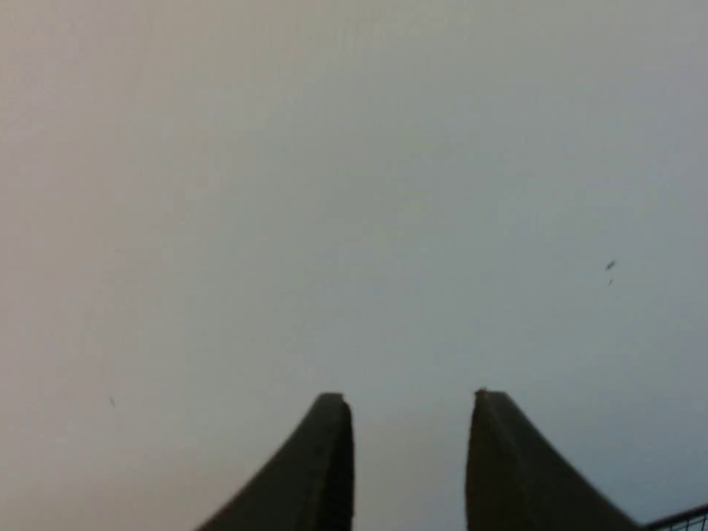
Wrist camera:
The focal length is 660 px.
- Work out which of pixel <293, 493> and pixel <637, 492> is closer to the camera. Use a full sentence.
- Of pixel <293, 493> and pixel <637, 492>, the camera is closer to pixel <293, 493>.
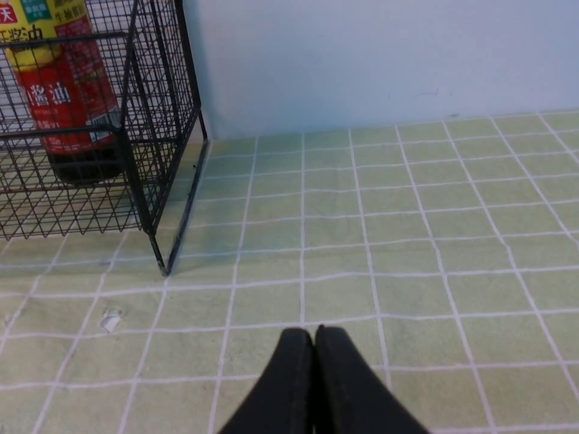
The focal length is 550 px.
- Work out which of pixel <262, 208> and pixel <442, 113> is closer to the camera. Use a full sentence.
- Of pixel <262, 208> and pixel <442, 113>, the camera is closer to pixel <262, 208>.
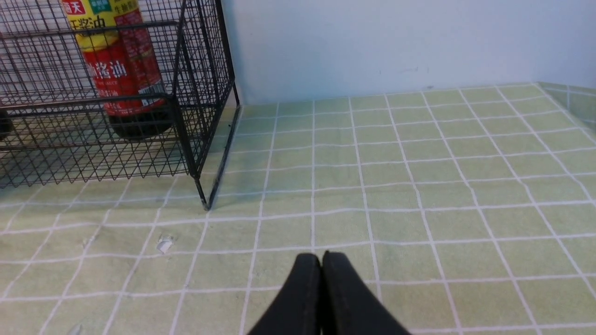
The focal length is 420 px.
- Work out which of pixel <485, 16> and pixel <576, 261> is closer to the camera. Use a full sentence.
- Of pixel <485, 16> and pixel <576, 261>, the camera is closer to pixel <576, 261>.
